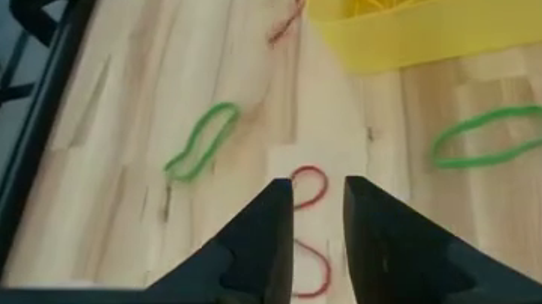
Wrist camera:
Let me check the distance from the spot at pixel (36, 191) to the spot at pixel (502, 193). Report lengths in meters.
0.368
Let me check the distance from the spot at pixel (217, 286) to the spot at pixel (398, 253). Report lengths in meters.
0.027
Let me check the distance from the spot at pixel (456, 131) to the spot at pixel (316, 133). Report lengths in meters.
0.094
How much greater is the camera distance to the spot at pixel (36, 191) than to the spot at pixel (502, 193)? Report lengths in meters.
0.150
